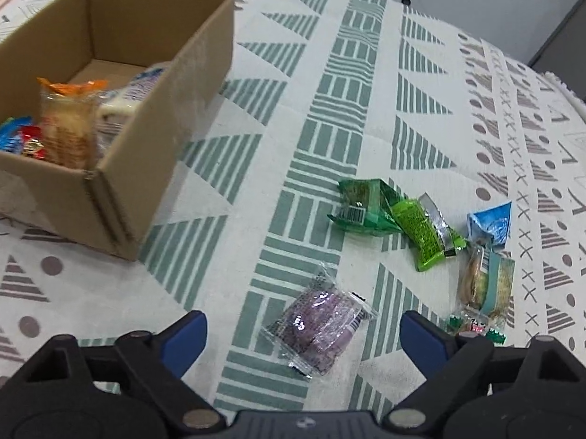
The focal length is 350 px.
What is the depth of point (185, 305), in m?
0.207
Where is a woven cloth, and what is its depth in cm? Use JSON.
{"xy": [355, 73], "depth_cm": 35.4}
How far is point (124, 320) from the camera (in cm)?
19.3
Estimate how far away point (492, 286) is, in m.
0.238
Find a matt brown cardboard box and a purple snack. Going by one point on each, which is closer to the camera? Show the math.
Matt brown cardboard box: pixel (157, 114), depth ≈ 17.0 cm
Purple snack: pixel (320, 328), depth ≈ 20.2 cm
Comparison: 17.0 < 20.2
Closer to the camera: matt brown cardboard box
